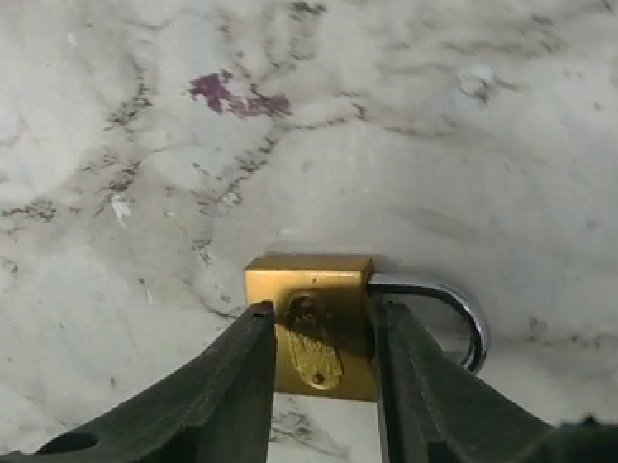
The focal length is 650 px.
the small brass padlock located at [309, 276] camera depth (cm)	15.3
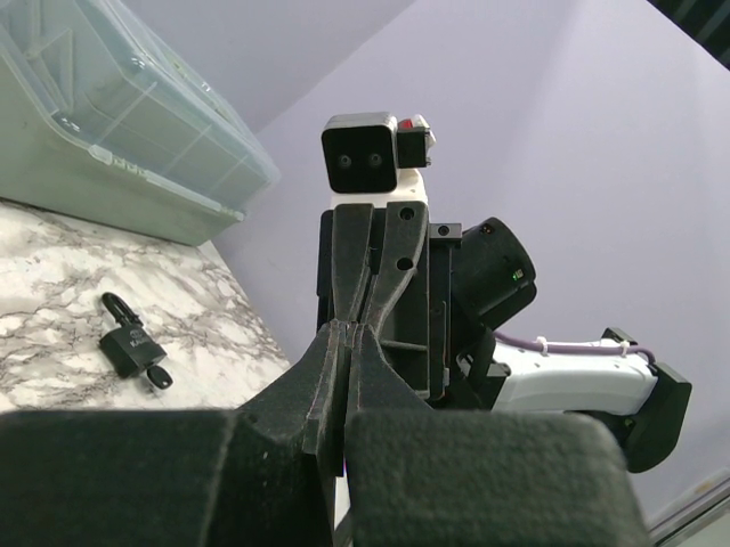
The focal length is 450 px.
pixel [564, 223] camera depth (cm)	80.9
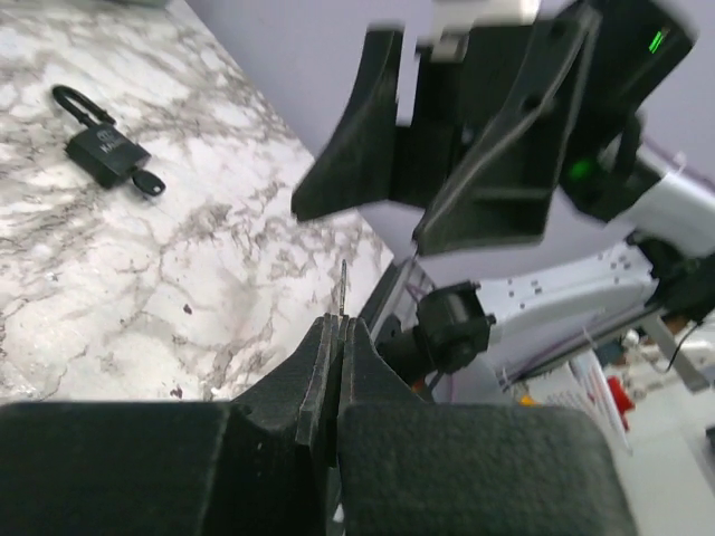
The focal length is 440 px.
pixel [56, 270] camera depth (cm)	31.3
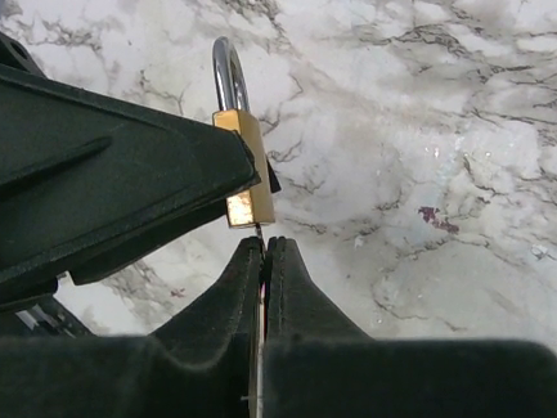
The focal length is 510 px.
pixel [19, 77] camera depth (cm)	12.5
